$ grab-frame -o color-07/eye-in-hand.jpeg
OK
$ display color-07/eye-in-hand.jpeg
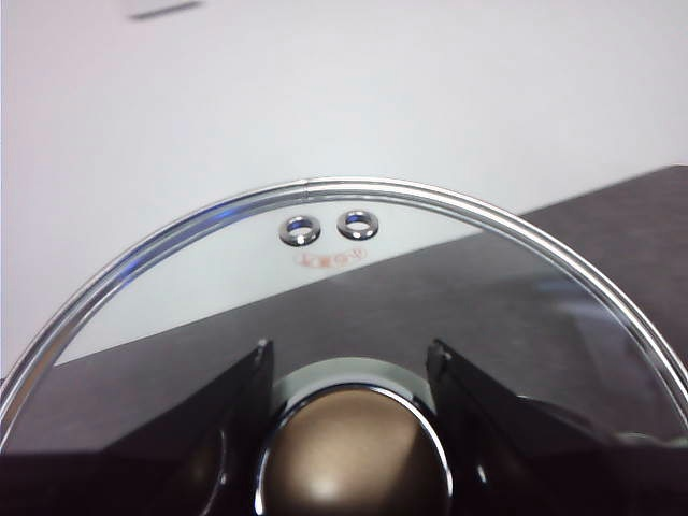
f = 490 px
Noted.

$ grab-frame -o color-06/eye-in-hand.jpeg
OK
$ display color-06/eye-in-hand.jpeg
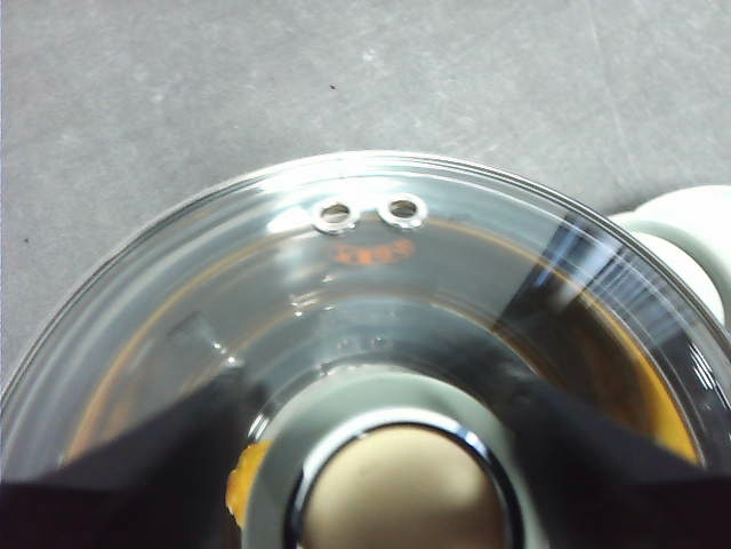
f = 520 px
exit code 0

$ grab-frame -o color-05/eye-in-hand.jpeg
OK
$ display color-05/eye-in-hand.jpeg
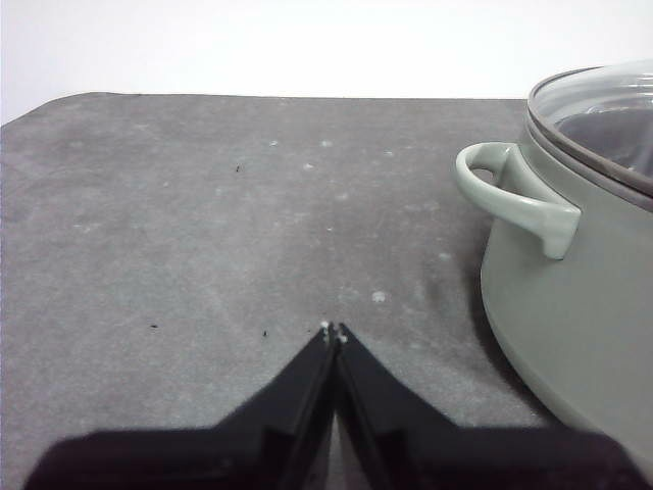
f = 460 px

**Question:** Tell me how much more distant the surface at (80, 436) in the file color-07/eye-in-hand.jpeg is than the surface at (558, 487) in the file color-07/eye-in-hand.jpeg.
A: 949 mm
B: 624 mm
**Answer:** B

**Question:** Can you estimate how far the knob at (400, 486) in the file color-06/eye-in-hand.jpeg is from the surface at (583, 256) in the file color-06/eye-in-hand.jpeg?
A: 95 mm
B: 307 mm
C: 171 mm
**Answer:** A

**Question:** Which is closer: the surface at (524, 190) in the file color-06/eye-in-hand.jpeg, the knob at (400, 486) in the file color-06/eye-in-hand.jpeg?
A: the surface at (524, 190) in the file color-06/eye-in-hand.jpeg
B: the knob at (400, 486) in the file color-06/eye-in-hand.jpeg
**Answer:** B

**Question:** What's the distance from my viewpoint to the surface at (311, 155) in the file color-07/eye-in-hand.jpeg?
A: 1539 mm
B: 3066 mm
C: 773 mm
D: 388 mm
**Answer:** C

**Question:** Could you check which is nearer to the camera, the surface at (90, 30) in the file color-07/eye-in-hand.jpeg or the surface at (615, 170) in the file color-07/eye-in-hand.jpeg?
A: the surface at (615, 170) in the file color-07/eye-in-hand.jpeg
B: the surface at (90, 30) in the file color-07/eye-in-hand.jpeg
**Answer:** B

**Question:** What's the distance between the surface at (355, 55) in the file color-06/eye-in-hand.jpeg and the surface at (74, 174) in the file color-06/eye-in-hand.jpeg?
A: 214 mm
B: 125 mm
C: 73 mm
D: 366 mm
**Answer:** A

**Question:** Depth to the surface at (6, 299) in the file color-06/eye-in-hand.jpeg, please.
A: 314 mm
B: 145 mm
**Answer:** A

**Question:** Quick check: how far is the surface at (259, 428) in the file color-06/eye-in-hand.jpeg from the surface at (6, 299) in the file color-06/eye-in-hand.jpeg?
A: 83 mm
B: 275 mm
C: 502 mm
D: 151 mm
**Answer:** B

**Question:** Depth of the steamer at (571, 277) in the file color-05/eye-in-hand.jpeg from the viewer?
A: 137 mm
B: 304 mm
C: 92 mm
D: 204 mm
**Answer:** D

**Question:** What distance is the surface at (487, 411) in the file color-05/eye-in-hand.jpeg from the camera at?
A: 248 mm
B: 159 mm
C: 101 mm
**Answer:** A

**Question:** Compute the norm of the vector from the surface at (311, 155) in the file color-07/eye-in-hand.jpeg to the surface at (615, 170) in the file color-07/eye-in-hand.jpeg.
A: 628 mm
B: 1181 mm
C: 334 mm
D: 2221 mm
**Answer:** A

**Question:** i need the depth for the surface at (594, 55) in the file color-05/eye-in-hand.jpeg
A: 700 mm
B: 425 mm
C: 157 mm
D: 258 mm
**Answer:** A

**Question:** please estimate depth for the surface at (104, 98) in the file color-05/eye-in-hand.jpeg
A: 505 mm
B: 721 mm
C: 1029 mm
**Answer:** B

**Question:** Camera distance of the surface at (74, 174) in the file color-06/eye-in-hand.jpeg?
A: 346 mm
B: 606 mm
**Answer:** A

